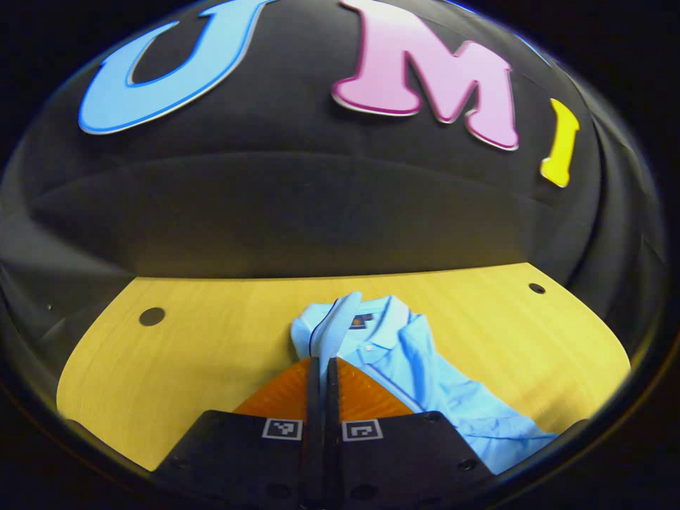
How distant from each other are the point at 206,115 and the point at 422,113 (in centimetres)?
28.6

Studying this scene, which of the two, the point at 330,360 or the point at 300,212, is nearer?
the point at 330,360

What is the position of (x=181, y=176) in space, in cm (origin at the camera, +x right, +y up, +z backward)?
(-20.7, 12.1, -23.0)

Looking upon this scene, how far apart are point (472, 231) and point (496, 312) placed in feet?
0.608

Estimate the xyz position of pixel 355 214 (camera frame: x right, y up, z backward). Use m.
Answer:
(0.024, 0.068, -0.333)

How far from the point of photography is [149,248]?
0.283 m

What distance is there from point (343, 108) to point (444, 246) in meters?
0.335

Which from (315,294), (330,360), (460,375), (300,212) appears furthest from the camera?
(315,294)

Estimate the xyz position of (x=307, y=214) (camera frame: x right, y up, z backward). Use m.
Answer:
(-0.045, 0.066, -0.316)

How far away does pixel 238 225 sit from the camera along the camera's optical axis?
30.1 centimetres

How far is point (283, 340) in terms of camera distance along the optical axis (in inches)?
10.95

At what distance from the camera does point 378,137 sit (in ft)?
0.860

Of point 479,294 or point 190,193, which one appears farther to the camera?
point 479,294

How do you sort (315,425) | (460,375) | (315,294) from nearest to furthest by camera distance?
(315,425), (460,375), (315,294)

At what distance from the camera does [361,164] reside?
284 mm

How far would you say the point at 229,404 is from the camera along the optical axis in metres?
0.172

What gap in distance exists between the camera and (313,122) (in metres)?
0.235

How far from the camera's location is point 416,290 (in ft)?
1.298

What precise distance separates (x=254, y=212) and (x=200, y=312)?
19.9 cm

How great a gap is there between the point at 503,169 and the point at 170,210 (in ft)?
1.864

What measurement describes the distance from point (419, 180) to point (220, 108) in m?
0.300

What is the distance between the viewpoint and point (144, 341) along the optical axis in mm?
219
